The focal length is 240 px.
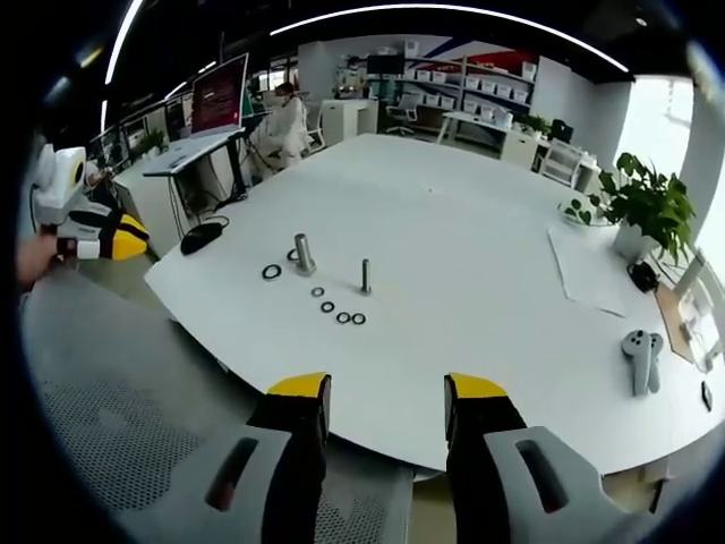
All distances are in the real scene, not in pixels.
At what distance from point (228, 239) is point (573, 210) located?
3.113 feet

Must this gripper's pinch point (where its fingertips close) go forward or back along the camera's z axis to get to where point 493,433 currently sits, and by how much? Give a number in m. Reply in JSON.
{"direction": "back", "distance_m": 0.073}

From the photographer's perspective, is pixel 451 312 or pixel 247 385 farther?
pixel 451 312

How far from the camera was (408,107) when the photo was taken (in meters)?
4.363

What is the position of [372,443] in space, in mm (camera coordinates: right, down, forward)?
(-6, 180, 201)

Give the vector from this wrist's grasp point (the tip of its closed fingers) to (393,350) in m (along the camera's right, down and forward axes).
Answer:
(0.008, 0.044, 0.158)

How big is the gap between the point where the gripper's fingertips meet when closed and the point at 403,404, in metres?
0.144

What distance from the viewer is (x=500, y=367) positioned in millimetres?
264

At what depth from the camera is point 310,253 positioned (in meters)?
0.413

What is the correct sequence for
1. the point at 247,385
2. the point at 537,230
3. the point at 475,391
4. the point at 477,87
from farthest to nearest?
the point at 477,87, the point at 537,230, the point at 247,385, the point at 475,391

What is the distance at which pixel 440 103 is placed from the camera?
432.4 cm

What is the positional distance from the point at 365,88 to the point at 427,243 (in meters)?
4.929

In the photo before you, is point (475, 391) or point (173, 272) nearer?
point (475, 391)

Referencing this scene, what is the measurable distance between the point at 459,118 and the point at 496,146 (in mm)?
2292

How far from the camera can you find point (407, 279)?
37.4cm

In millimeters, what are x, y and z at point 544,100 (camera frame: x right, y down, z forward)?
(3501, -3589, 3098)

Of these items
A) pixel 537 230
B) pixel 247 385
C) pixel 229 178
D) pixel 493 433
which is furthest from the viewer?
pixel 229 178

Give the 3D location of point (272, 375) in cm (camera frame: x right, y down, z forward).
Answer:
(-12.9, 12.8, 25.1)

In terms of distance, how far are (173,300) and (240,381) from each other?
0.226 meters

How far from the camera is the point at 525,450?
4.7 cm

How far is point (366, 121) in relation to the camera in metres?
3.621

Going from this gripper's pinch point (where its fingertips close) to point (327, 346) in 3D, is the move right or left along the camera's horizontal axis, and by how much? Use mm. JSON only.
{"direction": "left", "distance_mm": 74}

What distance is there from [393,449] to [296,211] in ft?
1.643

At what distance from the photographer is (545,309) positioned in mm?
331

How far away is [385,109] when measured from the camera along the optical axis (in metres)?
4.090

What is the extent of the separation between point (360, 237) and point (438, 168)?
0.492m

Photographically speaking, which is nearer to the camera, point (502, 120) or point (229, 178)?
point (229, 178)
